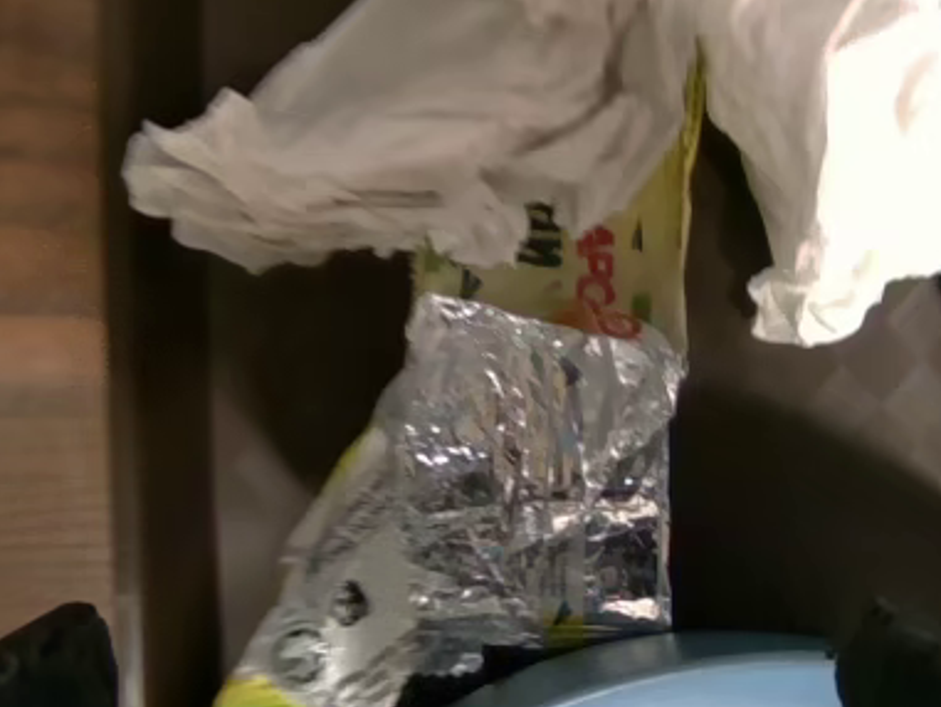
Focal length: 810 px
To center the gripper on the white tissue located at (x=895, y=87), go left or right?
Right
Approach-axis distance from fingertips to the white tissue located at (x=895, y=87), please. (Unit: millimeters)
53 millimeters
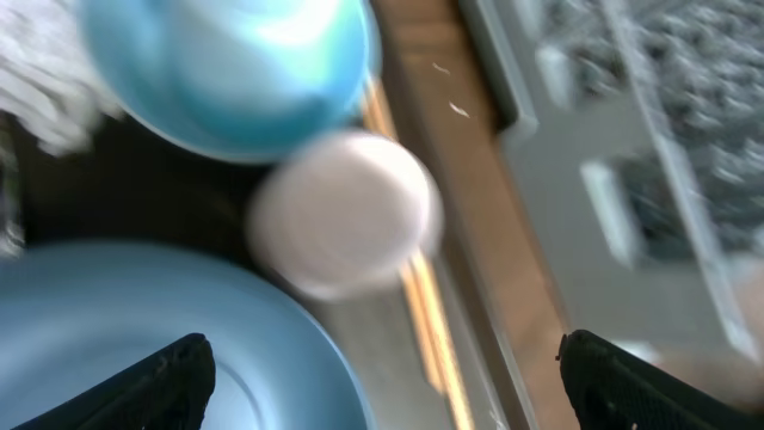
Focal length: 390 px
To center the gripper on the small light-blue bowl located at (x=242, y=136), go left or right?
Left
Approach-axis distance from fingertips to the white tissue located at (x=56, y=96), please. (Unit: millimeters)
103 millimeters
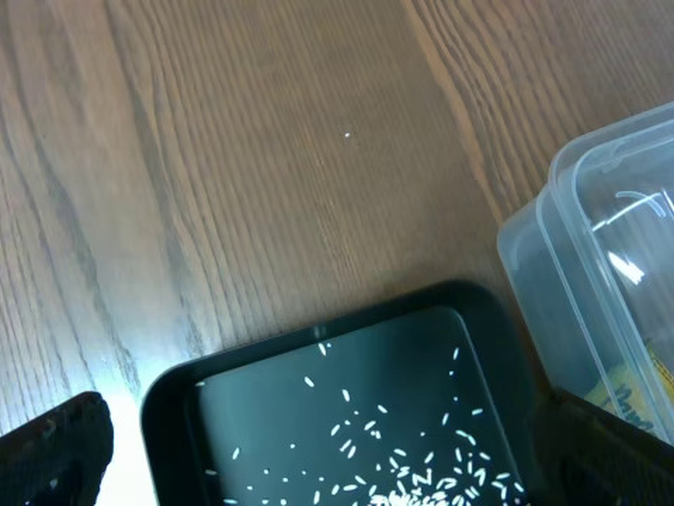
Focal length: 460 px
To center the gripper on the black tray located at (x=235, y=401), go left or right?
Left
Approach-axis distance from fingertips to the black tray, please. (Unit: millimeters)
124 millimeters
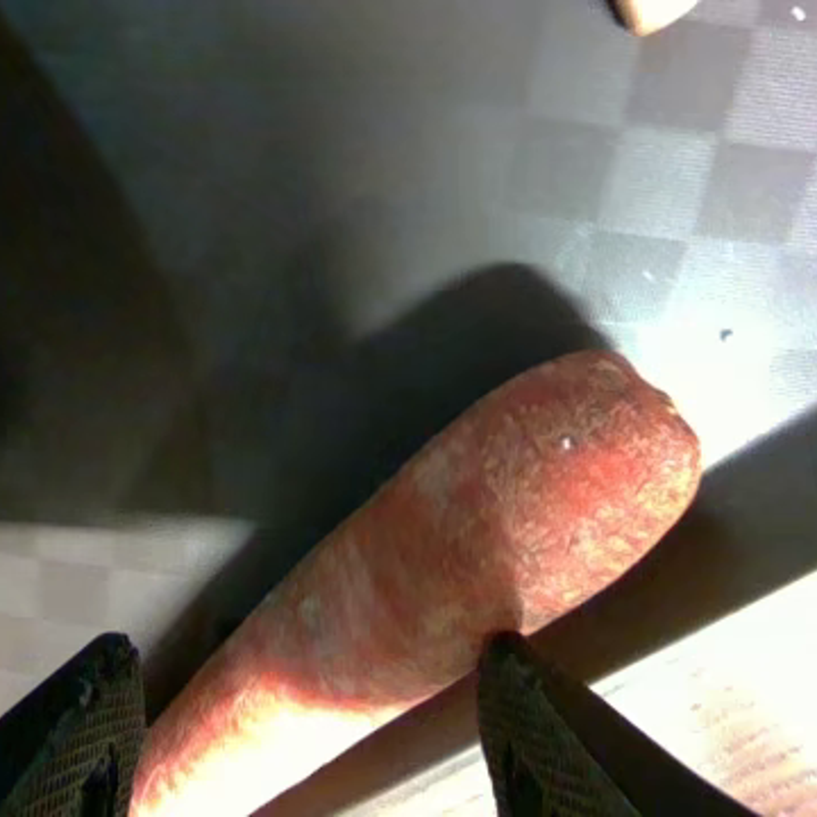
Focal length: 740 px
To center the gripper on the carrot located at (x=548, y=489), go left or right?
Right
